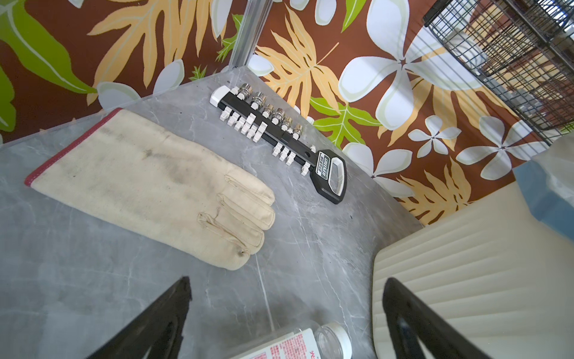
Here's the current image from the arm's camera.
(1) After mirroring the image left-to-right, on which side of the gripper, right or left, would the beige glove sit?
Solution: right
(2) If you push the beige glove sideways from its right side, as seen from the camera, does it move away from the gripper or toward the gripper?
Solution: away from the gripper
